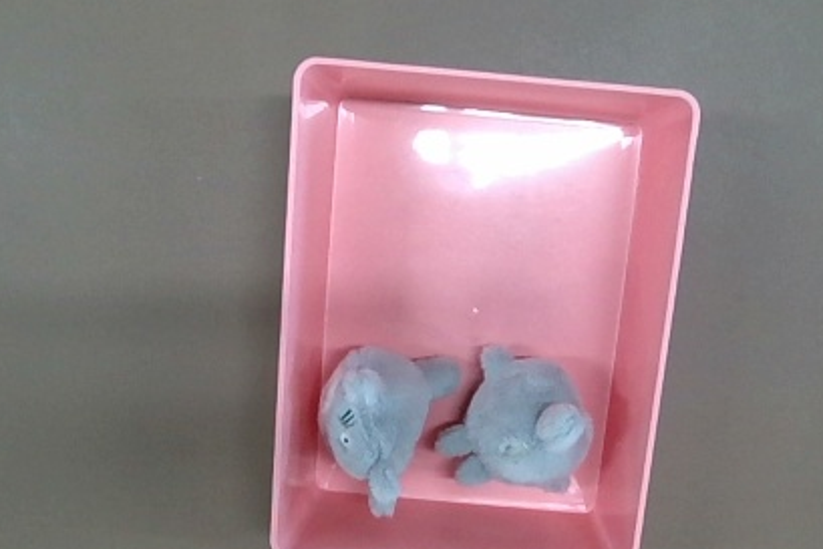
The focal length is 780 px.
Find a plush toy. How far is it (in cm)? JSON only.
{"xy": [377, 397], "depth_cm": 51.9}
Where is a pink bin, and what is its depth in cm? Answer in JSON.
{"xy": [471, 212], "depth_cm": 56.8}
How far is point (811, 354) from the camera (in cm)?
58.1
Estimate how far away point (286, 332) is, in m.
0.495
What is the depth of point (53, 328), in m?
0.590
